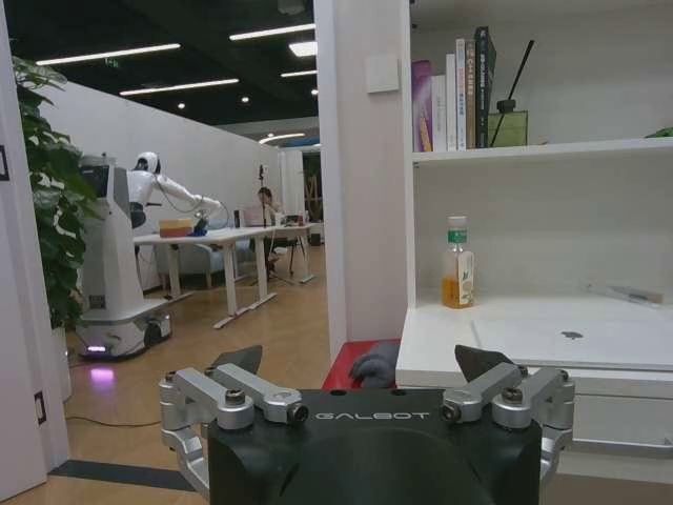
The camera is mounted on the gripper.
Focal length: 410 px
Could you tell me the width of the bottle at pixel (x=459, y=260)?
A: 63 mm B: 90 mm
A

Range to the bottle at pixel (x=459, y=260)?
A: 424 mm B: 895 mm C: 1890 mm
B

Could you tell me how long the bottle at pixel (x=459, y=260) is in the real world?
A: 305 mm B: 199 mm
B

